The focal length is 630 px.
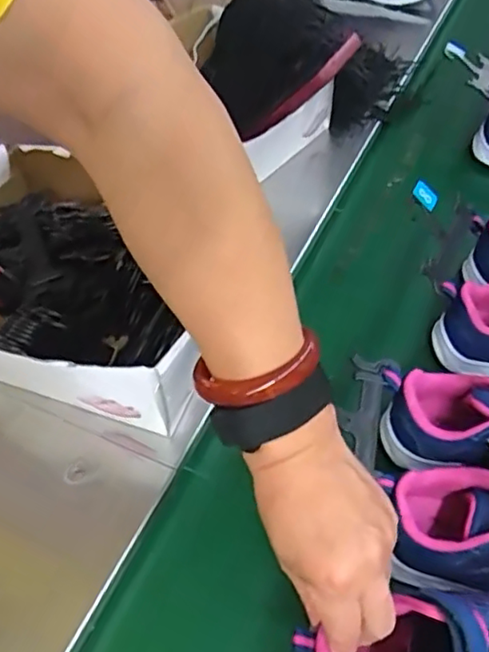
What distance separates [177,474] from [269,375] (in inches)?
7.49

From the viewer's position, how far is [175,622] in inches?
17.31

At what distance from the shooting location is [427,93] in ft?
2.363

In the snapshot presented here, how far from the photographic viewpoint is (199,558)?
0.454 meters

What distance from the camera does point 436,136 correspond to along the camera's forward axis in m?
0.734

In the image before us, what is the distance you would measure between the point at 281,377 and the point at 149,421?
0.161 m

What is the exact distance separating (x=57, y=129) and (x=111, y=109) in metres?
0.034

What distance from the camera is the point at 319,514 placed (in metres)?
0.318

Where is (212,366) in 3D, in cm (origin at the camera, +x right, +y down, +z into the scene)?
(-1.7, 2.1, 33.3)

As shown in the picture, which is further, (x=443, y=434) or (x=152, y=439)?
(x=152, y=439)

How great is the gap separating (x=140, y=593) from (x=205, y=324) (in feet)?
0.796

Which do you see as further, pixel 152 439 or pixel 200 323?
pixel 152 439

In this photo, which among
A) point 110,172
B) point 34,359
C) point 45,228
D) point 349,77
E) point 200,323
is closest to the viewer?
point 110,172

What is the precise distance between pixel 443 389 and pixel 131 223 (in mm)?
266

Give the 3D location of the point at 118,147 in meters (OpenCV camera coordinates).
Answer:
(-0.055, -0.079, 0.277)

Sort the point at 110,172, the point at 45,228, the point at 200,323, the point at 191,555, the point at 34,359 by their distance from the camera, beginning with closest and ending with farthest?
the point at 110,172
the point at 200,323
the point at 34,359
the point at 191,555
the point at 45,228

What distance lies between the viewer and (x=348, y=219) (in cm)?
62.5

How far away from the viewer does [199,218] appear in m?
0.289

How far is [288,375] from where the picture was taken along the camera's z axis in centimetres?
32.4

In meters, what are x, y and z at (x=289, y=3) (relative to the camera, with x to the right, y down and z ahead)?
(0.047, -0.338, 0.642)

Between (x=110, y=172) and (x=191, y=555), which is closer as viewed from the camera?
(x=110, y=172)

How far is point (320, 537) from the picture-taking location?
0.312 meters
